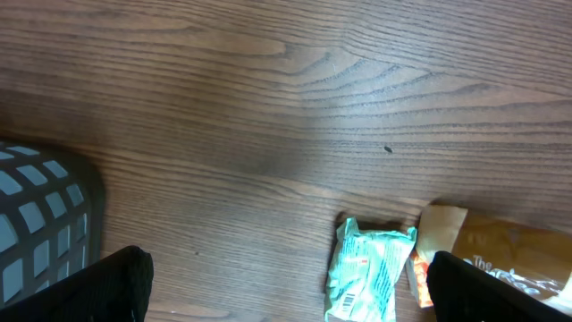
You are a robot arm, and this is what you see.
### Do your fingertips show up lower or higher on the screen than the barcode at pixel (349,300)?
higher

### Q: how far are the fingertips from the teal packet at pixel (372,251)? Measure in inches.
~7.6 in

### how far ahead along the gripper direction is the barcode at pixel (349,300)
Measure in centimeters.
~12.6 cm

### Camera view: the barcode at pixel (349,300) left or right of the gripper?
right

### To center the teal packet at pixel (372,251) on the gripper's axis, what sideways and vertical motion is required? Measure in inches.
right 3.1 in; down 4.7 in

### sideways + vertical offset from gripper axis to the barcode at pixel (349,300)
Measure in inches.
right 2.4 in; down 7.0 in

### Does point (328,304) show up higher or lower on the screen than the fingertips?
lower

